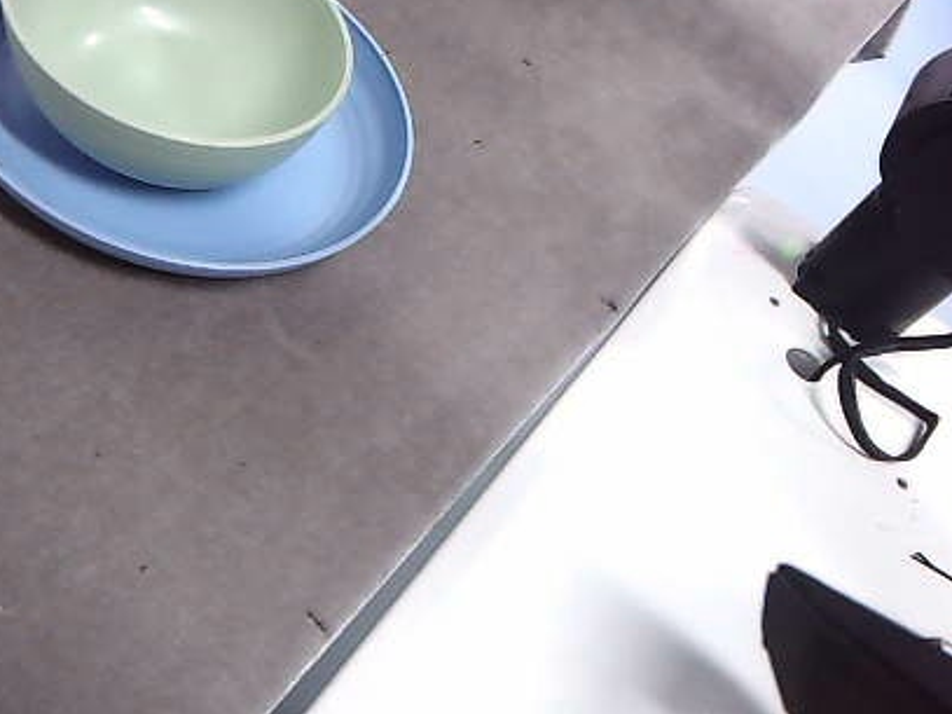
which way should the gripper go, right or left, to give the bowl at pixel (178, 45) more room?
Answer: right
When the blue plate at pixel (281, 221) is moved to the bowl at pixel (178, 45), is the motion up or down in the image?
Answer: up
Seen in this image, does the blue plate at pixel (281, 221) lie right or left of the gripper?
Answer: left
